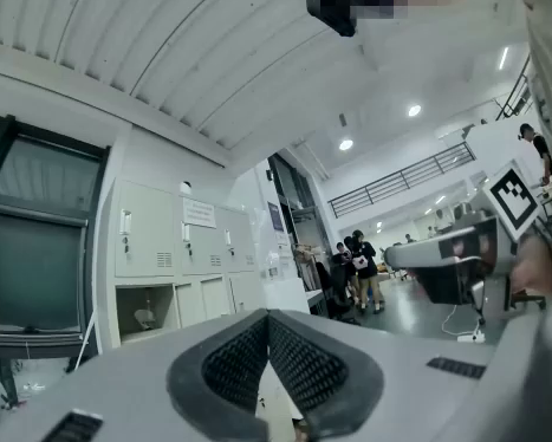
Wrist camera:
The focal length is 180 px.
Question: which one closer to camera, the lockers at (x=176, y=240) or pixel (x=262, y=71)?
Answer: the lockers at (x=176, y=240)

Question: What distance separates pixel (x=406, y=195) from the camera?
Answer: 5.59 m

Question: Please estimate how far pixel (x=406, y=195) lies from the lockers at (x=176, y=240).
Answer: 7.05 m

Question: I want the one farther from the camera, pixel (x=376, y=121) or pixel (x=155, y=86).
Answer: pixel (x=376, y=121)

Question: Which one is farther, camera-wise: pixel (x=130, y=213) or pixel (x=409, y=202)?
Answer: pixel (x=409, y=202)

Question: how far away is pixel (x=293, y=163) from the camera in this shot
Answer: 5.70 m

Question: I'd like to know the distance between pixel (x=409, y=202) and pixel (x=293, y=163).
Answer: 4.24 m

